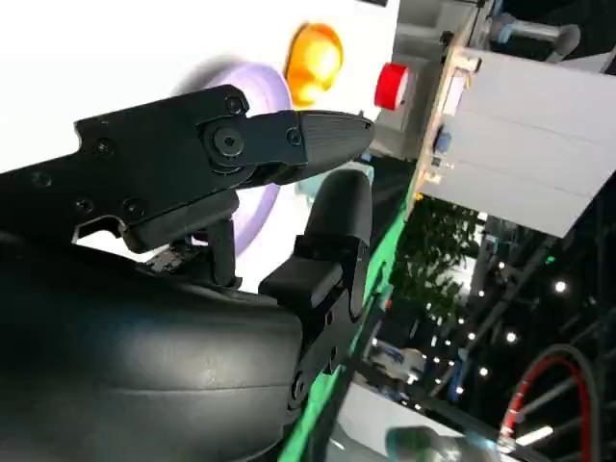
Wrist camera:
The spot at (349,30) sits 0.54 m from the camera.
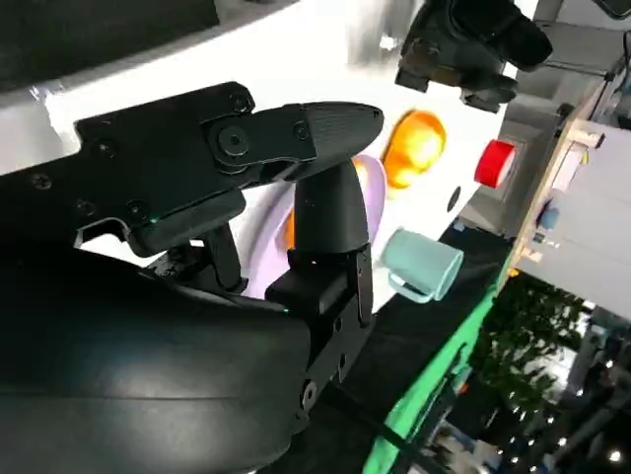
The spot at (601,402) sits 3.94 m from the camera.
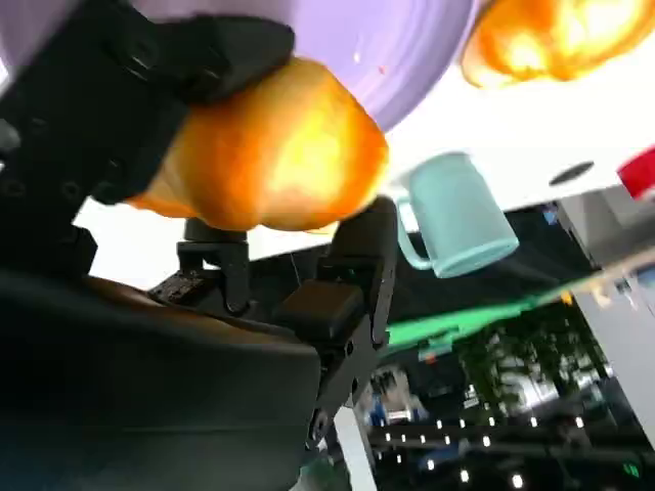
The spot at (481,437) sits 3.81 m from the camera.
